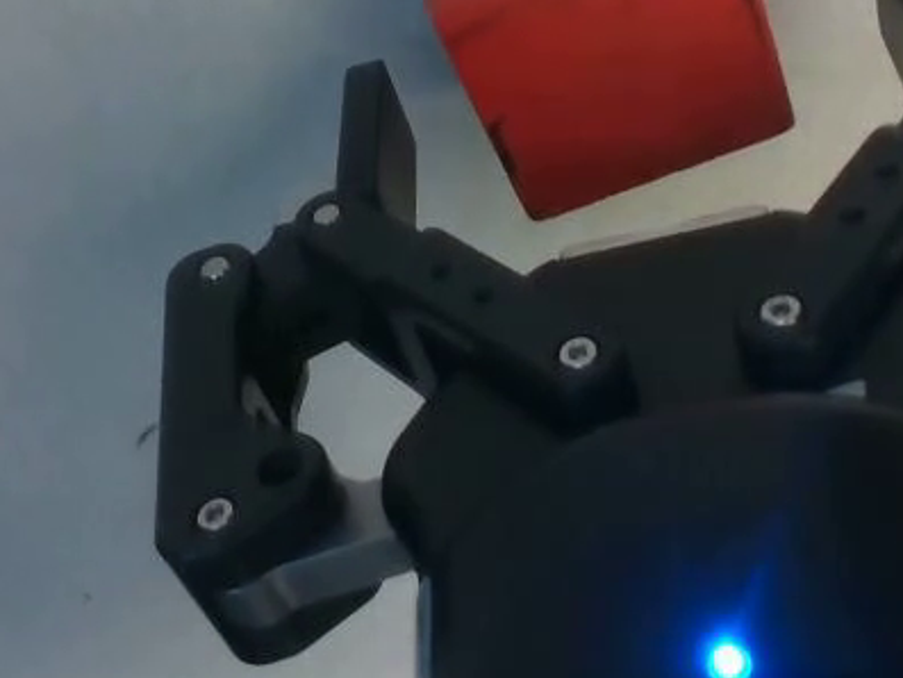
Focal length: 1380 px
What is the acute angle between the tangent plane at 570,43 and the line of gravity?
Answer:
88°
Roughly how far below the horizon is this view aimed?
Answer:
45°
